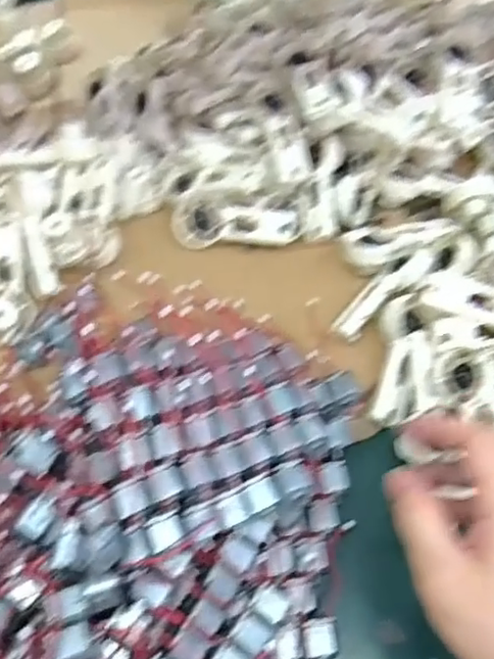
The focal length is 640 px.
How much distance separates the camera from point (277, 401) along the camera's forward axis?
407 mm

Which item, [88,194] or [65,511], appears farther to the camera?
[88,194]

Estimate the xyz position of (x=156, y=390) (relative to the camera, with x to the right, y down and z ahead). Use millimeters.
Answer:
(-55, 38, 386)

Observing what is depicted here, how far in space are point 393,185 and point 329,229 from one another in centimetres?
7.4

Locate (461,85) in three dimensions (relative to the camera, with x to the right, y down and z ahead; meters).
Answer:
(0.169, -0.190, 0.515)

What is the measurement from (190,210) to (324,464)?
23.2 cm

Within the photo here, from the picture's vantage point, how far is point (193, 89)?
562 millimetres

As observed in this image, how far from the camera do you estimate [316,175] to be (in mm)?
520

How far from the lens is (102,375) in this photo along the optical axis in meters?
0.390

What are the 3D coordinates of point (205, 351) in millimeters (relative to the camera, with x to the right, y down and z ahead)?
(-28, 16, 441)

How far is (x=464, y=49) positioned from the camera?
1.720 ft

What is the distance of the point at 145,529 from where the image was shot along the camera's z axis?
344 mm

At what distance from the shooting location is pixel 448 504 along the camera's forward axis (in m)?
0.295

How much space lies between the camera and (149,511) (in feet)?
1.153

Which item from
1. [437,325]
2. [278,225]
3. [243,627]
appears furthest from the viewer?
[278,225]

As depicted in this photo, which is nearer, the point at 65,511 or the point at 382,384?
the point at 65,511

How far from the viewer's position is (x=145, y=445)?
14.49 inches

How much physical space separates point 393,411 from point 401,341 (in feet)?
0.157

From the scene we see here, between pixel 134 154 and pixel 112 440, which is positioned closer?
pixel 112 440

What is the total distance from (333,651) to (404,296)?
23.4 centimetres

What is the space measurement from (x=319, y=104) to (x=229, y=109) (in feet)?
0.302

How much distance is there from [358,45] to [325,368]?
0.278 m

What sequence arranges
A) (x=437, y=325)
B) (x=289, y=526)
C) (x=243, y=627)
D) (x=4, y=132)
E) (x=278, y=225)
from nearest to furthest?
(x=243, y=627) → (x=289, y=526) → (x=437, y=325) → (x=278, y=225) → (x=4, y=132)
